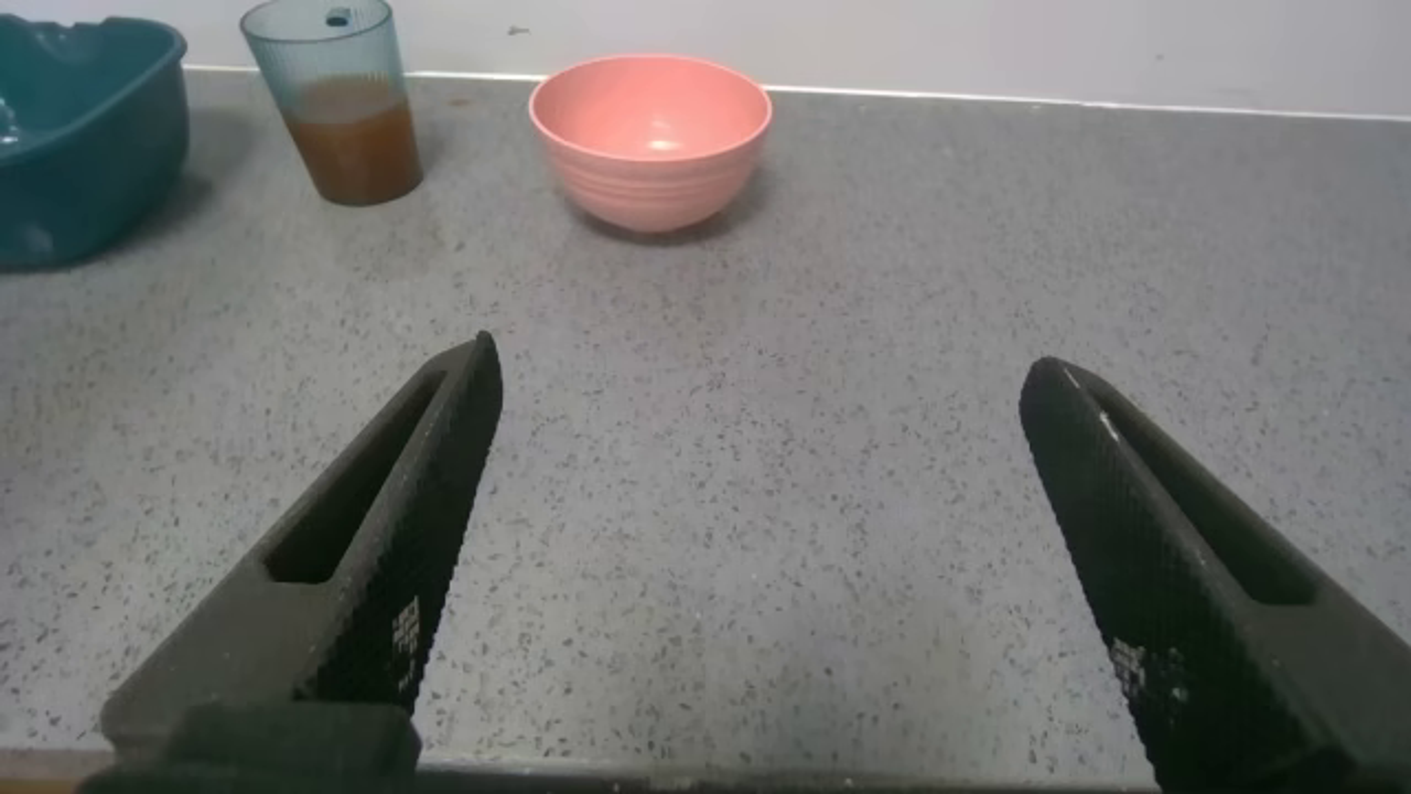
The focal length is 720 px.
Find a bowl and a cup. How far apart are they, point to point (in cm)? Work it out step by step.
Bowl: at (651, 135), depth ≈ 50.4 cm
Cup: at (334, 98), depth ≈ 42.2 cm
Offset across the image ≈ 18.3 cm
Depth offset = 50.4 − 42.2 = 8.2 cm
Straight-line distance = √(offset across the image² + depth offset²) = √(18.3² + 8.2²) = 20.1 cm
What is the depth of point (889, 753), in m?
0.249
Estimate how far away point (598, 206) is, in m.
0.425
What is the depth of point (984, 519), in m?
0.318
